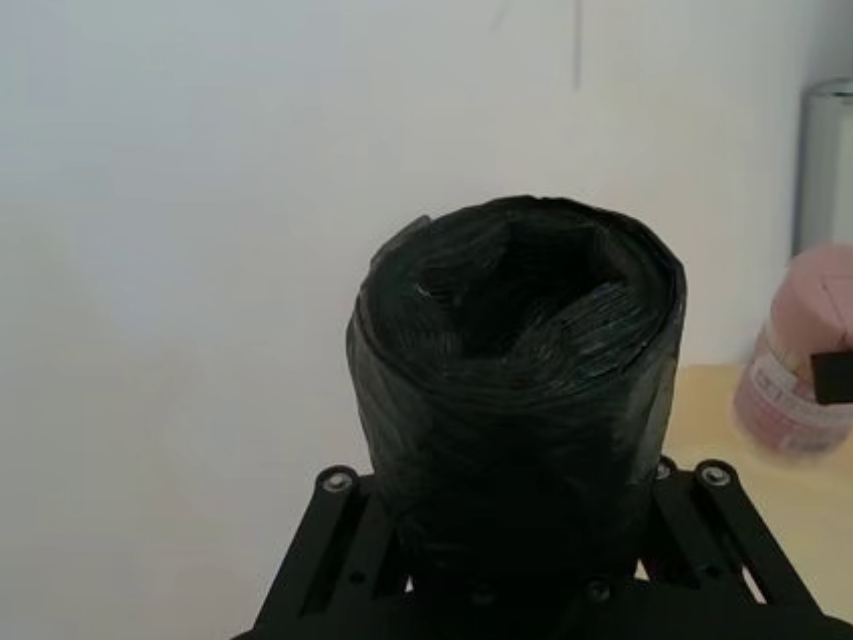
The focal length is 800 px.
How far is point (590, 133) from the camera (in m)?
0.472
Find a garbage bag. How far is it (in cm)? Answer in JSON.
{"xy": [489, 502], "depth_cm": 10.8}
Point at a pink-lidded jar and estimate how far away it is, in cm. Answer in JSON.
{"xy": [843, 300], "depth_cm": 26.4}
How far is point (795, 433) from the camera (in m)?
0.292
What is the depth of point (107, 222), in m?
0.233
